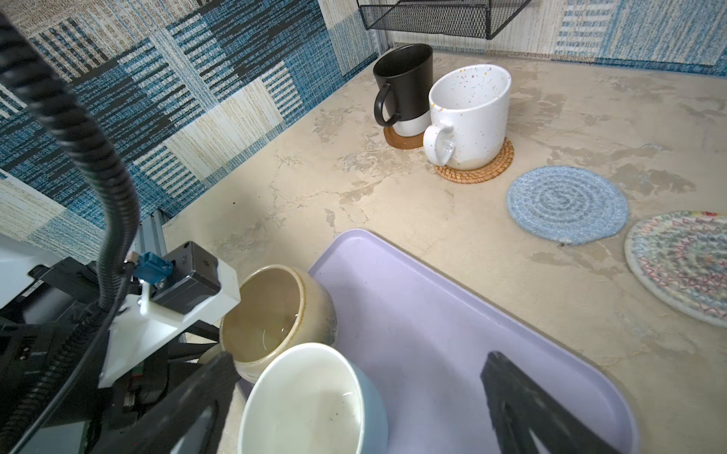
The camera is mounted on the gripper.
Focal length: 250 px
(1) Okay, pixel (258, 274) versus pixel (127, 373): which one's closer to the camera?
Solution: pixel (127, 373)
(2) Is the distance from the camera to the light blue cup located at (315, 397) smaller than the distance from the camera to pixel (81, 386)? (Y/N)
Solution: N
(3) Judging by depth only, is pixel (532, 304) nearer to the viewer than pixel (525, 42)? (Y/N)
Solution: Y
(4) Estimate the distance from the camera to pixel (148, 132). (in cm)
Solution: 52.9 cm
(5) What's the z-distance of pixel (376, 38) from the camera in cm?
Solution: 73.4 cm
